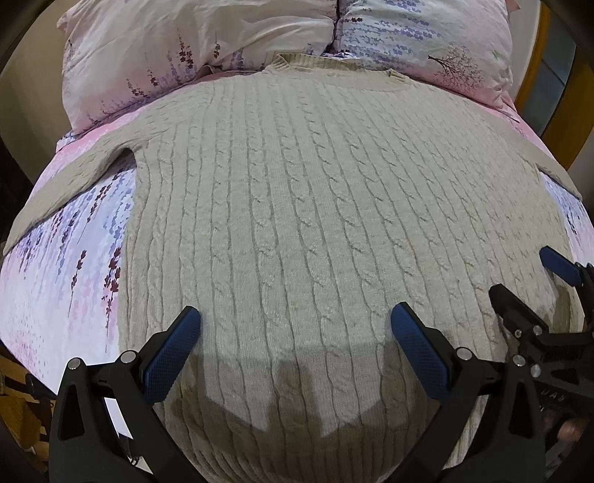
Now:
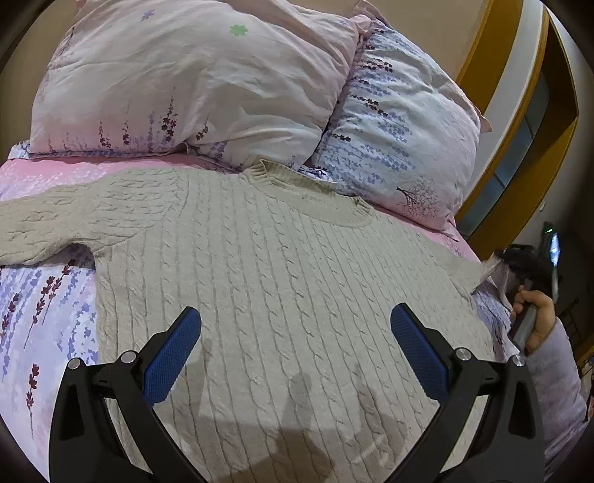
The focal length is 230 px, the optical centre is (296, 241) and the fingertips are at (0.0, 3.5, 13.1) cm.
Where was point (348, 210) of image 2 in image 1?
[381, 80]
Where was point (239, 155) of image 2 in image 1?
[258, 57]
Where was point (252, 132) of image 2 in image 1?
[262, 35]
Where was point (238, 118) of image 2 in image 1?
[243, 28]
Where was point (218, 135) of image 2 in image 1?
[232, 47]
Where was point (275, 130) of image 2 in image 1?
[283, 27]
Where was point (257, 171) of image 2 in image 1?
[278, 64]
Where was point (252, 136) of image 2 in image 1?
[263, 37]
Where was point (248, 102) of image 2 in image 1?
[247, 14]
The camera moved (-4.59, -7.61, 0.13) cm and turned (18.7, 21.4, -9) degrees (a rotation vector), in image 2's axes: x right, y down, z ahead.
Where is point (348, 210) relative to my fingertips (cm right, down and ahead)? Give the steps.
Same point in image 1: (381, 80)
Lens distortion: too large to triangulate
Estimated depth ~ 36.5 cm
Right of the camera ~ 8.5 cm
Down from the camera ~ -5.1 cm
Offset = (right, down, depth) - fingertips = (8.5, -5.1, 36.5) - (0.0, 3.5, 13.1) = (8.5, -8.6, 23.4) cm
Between the fingers? no
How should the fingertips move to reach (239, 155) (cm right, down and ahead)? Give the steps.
Same point in image 1: (258, 57)
Lens distortion: too large to triangulate
Estimated depth ~ 30.0 cm
Right of the camera ~ -7.9 cm
Down from the camera ~ -12.1 cm
Offset = (right, down, depth) - fingertips = (-7.9, -12.1, 30.0) - (0.0, 3.5, 13.1) = (-7.9, -15.6, 16.9) cm
Between the fingers? no
